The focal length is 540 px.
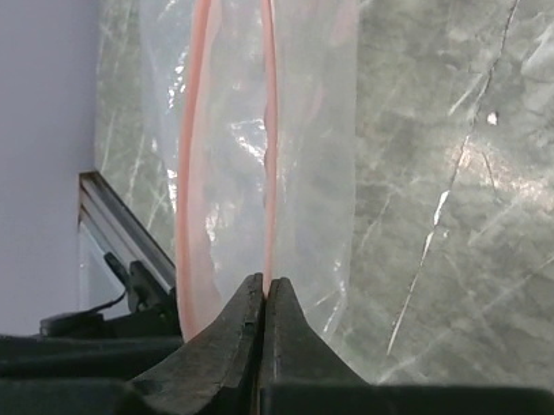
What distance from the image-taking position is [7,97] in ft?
2.10

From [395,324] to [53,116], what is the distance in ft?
1.78

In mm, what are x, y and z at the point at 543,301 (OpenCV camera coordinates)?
(117, 41, 230)

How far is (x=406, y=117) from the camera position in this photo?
0.28 metres

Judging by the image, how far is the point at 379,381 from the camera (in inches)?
12.63

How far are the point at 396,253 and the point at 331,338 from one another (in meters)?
0.09

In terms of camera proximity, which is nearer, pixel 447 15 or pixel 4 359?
pixel 4 359

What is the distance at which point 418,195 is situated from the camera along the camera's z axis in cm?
28.0

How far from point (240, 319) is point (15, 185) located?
67.4 centimetres

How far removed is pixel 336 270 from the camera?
0.34m

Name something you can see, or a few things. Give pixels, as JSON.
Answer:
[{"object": "clear zip-top bag", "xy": [264, 89]}]

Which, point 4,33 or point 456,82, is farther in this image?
point 4,33

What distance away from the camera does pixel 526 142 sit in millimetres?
228

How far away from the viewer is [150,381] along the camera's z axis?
0.251ft

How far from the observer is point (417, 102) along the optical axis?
0.895 ft

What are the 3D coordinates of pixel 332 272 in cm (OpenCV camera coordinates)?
(3.5, 4.1, 33.7)

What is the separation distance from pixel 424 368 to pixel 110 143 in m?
0.48

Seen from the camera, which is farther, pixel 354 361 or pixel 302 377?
pixel 354 361
